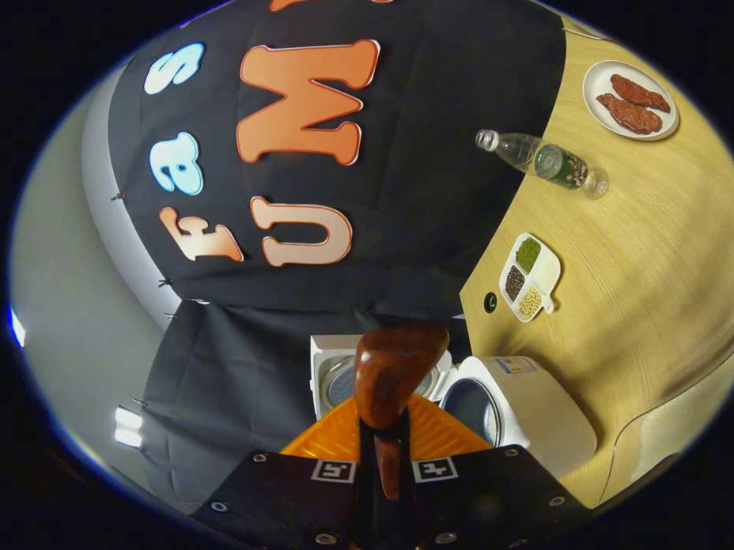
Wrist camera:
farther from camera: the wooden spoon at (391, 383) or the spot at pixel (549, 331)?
spot at pixel (549, 331)
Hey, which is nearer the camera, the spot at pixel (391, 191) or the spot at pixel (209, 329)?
spot at pixel (391, 191)
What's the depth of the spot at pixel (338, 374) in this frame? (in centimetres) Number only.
37.4
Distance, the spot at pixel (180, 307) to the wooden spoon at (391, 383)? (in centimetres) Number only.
141.9
